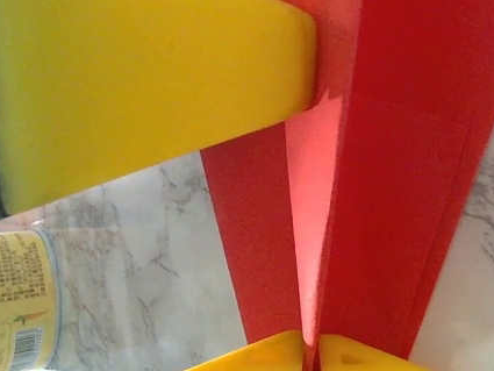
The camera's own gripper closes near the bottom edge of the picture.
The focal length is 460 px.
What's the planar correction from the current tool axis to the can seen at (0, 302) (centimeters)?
14.3 cm left, then 6.6 cm down
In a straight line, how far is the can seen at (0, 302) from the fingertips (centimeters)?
roughly 18.3 cm
